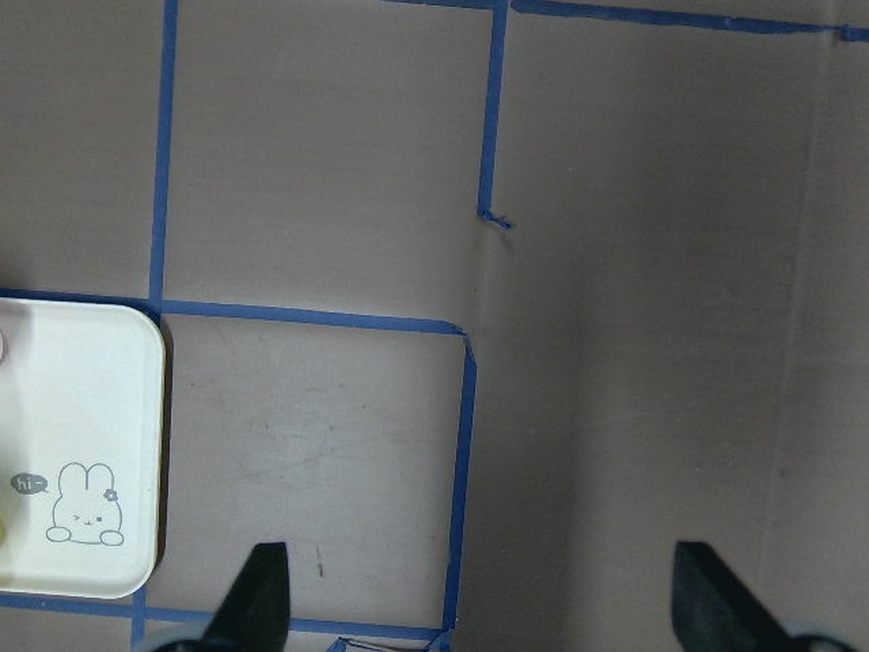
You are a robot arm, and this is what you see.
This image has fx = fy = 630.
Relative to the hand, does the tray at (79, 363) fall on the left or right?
left

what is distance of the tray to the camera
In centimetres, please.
47.4

